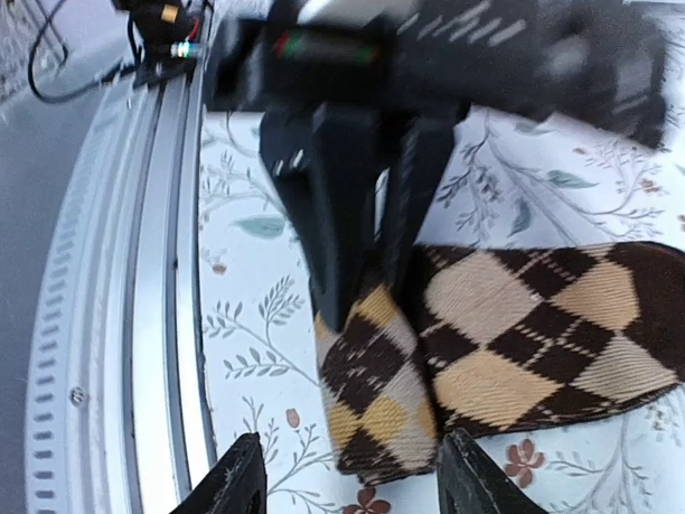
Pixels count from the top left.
What's the as-the-crow-flies distance from point <199, 151> to point <488, 221> (cm)? Tell me briefly. -> Just about 19.7cm.
Is the gap between the camera and point <184, 391> smaller than 30cm? -> yes
Let me know the depth of point <488, 221>. Measure in cm. Tell me briefly. -> Maybe 18.2cm.
How far away does point <527, 168> sit from the point where this was shot (cm)? Tell me briefly. -> 19.7cm from the camera.
